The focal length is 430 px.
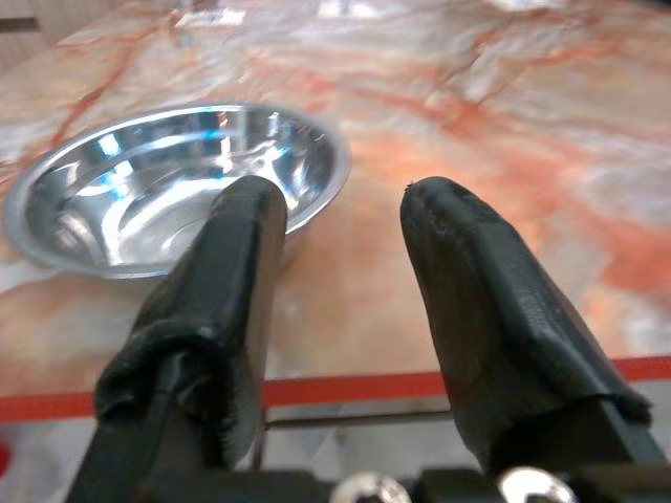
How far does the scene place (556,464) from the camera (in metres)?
0.066

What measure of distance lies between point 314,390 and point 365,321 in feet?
0.111

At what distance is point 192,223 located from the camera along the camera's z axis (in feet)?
0.733

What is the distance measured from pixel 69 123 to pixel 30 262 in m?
0.205

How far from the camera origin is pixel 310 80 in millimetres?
409

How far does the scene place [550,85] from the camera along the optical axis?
367mm

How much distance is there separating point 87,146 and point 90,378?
0.408 feet

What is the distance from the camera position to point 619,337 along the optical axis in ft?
0.522

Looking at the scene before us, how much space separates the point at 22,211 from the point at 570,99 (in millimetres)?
380

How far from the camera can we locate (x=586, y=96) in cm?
34.3

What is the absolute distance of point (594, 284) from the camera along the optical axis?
0.595 ft

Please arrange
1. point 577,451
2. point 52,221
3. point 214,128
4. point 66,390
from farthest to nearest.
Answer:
point 214,128 → point 52,221 → point 66,390 → point 577,451

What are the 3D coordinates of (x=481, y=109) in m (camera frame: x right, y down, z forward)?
(0.121, -0.107, 0.333)

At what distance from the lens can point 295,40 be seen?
543 mm

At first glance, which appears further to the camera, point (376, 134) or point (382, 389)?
point (376, 134)

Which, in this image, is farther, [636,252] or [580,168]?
[580,168]

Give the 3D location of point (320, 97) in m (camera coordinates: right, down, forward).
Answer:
(-0.008, -0.128, 0.369)

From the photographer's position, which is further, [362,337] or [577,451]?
[362,337]

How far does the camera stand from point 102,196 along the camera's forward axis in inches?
8.68

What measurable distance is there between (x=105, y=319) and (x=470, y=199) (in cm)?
16.3

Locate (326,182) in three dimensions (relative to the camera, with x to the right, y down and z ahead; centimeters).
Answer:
(-0.2, -2.8, 19.3)

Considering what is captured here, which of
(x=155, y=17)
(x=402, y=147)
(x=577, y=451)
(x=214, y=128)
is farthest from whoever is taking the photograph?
(x=155, y=17)
